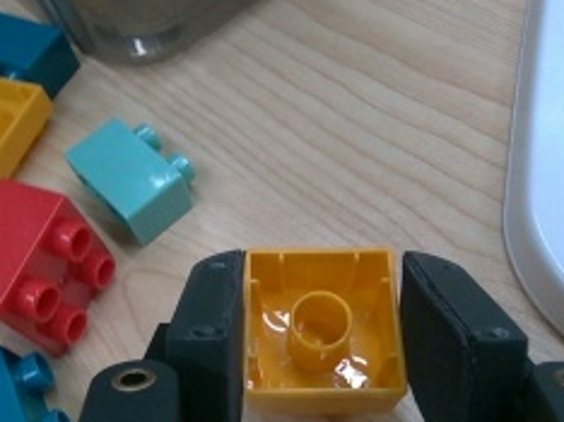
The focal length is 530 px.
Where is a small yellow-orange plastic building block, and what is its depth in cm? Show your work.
Pixel: (326, 365)
Endpoints: (323, 251), (327, 413)
Apparent span = sqrt((327 - 323)^2 + (413 - 251)^2) = 162 px
True span ≈ 2.9 cm
Depth = focal length * true span / apparent span = 530 * 2.9 / 162 = 9.5 cm
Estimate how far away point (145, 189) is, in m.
0.14
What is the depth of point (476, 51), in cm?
17.2
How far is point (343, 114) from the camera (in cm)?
16.4
